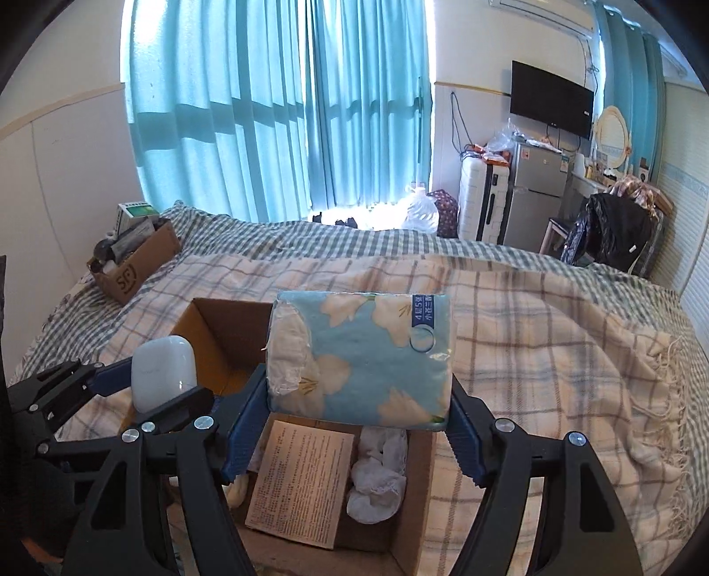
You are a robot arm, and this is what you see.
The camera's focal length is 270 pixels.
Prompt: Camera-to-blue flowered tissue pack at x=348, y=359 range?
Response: 4 inches

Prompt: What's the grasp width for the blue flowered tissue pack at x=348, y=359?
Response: 2 inches

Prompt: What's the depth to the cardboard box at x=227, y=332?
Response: 10 inches

